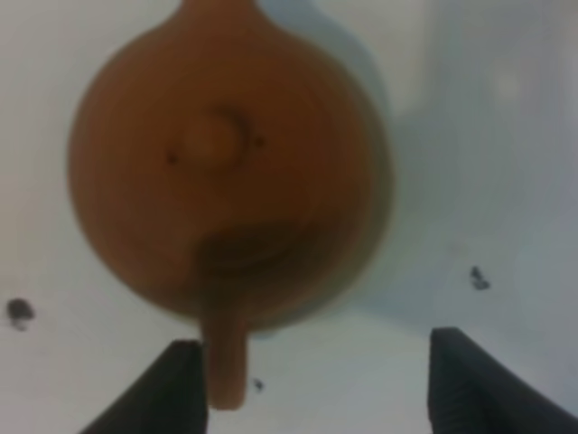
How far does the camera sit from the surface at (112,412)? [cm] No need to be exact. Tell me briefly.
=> Maybe 10 centimetres.
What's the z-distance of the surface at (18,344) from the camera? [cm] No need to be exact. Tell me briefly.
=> Roughly 19 centimetres.
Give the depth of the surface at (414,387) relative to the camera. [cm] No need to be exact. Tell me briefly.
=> 18 centimetres, roughly.
